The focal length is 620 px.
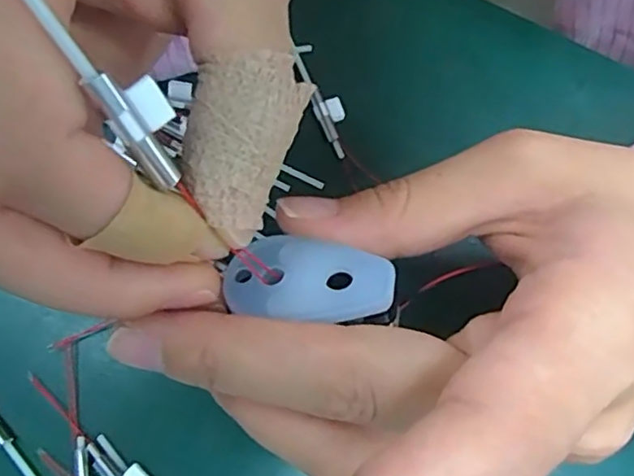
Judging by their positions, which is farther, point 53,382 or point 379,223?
point 53,382

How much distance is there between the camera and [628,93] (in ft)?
0.805

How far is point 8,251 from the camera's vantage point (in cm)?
10.6

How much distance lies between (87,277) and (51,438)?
0.119 meters

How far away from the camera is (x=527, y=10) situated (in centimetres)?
30.6

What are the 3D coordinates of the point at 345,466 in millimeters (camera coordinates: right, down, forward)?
(6, 46, 126)

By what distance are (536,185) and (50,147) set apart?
96 millimetres

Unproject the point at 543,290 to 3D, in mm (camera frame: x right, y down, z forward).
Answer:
(38, 9, 105)

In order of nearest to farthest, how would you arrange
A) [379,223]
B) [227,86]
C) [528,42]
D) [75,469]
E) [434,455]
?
[434,455] → [227,86] → [379,223] → [75,469] → [528,42]

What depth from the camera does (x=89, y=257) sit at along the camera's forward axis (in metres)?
0.111

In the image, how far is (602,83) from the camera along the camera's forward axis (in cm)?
24.9

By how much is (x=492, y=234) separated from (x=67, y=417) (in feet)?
0.498

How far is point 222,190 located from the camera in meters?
0.114

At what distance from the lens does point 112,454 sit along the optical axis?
0.202 meters

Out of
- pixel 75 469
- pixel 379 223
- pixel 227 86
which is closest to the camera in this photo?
pixel 227 86

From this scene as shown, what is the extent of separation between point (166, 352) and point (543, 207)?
83 mm

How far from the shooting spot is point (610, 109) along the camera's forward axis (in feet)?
0.812

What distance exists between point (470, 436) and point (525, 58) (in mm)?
211

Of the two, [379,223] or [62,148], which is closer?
[62,148]

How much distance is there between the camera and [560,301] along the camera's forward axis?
10.1cm

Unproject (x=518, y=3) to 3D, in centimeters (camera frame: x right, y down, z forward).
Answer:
(9.6, -11.2, 30.3)
